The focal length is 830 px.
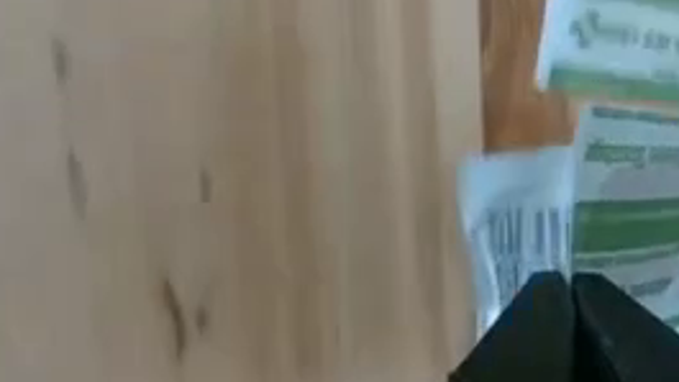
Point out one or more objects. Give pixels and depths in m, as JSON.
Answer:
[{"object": "white packet", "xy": [513, 234], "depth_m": 0.135}]

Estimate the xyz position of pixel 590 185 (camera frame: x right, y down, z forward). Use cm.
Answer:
(4.3, -0.1, 13.6)

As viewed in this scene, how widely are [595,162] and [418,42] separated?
3.6 cm

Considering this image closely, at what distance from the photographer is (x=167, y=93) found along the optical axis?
0.130m

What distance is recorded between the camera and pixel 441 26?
13.3 cm

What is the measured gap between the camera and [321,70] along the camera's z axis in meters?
0.132

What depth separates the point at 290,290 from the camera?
0.442 feet

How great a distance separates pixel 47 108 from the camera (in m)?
0.128

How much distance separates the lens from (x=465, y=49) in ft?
0.439

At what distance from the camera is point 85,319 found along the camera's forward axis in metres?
0.132

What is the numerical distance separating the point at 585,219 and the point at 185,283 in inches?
2.55

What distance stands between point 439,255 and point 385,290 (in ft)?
0.034

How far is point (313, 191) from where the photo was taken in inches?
5.25

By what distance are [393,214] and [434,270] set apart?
0.038 feet

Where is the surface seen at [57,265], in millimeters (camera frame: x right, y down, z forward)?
(-40, 11, 131)
